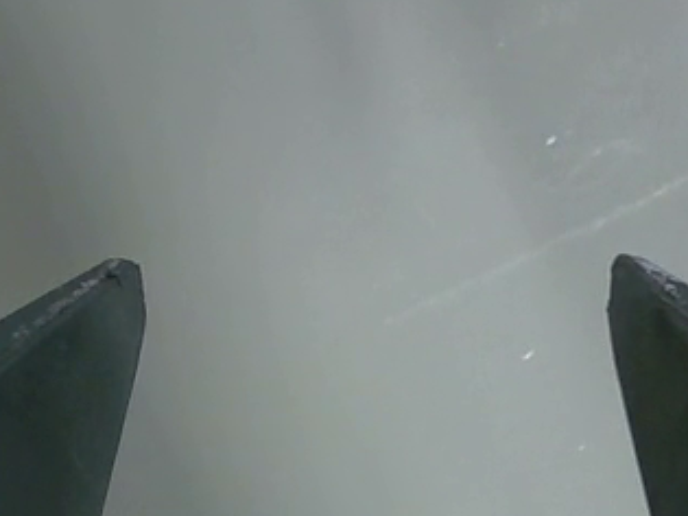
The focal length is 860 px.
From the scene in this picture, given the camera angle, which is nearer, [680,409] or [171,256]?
[680,409]

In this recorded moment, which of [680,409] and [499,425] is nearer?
[680,409]

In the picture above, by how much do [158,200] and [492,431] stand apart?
0.571ft

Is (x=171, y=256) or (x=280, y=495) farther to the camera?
(x=280, y=495)

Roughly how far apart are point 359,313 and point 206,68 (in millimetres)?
117

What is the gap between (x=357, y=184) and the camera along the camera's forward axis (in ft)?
1.125

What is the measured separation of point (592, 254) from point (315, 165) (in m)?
0.126

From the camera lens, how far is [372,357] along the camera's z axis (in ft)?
1.187

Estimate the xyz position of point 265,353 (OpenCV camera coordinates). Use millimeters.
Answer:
(-32, 38, 355)

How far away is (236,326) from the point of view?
35.0cm

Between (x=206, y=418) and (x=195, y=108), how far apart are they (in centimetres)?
12.7

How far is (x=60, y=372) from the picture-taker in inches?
4.49

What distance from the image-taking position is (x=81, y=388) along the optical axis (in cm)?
12.3

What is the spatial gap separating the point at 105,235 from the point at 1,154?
0.161 feet

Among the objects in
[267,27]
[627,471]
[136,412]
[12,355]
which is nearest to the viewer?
[12,355]

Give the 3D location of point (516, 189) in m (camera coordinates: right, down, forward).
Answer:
(0.072, -0.029, 0.353)

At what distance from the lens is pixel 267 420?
1.189 feet

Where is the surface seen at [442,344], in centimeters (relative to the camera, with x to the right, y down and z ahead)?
(4.2, 3.6, 36.5)

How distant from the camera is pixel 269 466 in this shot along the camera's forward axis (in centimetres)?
36.7

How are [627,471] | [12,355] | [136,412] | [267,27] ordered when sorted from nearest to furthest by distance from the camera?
[12,355] → [267,27] → [136,412] → [627,471]

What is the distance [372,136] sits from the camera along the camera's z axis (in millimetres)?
339

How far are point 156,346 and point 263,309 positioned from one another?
0.147 ft

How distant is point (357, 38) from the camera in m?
0.329
